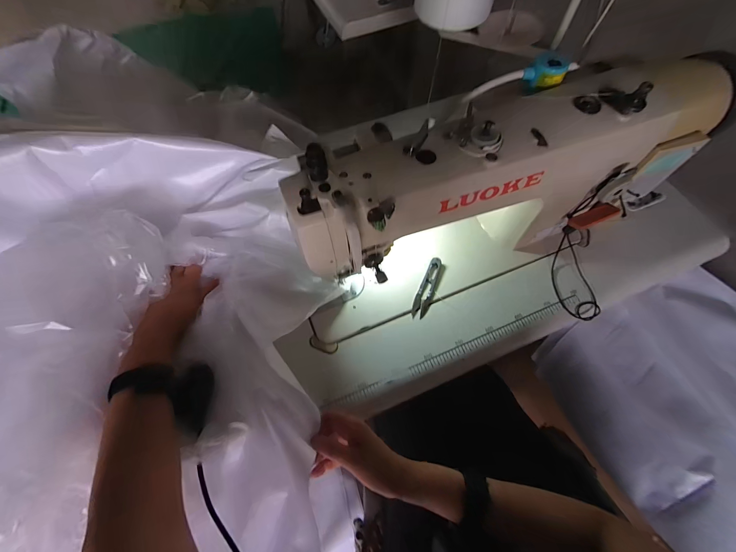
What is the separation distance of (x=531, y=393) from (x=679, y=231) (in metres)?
0.500

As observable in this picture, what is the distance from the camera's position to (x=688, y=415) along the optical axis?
603 millimetres

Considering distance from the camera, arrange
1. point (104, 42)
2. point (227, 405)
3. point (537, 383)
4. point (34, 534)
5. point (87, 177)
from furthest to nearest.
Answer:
point (104, 42), point (537, 383), point (87, 177), point (227, 405), point (34, 534)

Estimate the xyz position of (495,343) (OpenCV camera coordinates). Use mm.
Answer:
(187, 99, 462)

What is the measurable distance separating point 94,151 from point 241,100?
3.852ft

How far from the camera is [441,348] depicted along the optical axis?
0.458 metres

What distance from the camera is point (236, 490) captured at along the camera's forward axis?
1.136ft

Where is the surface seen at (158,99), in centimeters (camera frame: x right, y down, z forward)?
(-83.3, -70.2, 125.5)

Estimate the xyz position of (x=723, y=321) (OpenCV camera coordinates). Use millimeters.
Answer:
(785, 100, 695)

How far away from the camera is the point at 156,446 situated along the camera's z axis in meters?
0.297

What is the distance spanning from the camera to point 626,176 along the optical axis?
389 millimetres

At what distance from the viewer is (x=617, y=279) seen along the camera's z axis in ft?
2.241

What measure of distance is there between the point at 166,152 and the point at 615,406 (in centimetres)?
92.3

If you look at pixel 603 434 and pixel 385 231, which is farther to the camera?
pixel 603 434

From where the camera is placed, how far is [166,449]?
11.88 inches

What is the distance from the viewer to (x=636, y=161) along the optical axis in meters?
0.402

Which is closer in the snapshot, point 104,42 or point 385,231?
point 385,231

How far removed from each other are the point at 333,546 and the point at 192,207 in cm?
78.8

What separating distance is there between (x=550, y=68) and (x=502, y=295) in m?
0.299

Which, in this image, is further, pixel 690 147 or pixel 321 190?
pixel 690 147

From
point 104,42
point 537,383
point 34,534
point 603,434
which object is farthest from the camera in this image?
point 104,42

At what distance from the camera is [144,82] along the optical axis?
1211 millimetres

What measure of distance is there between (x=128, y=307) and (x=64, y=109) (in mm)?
952
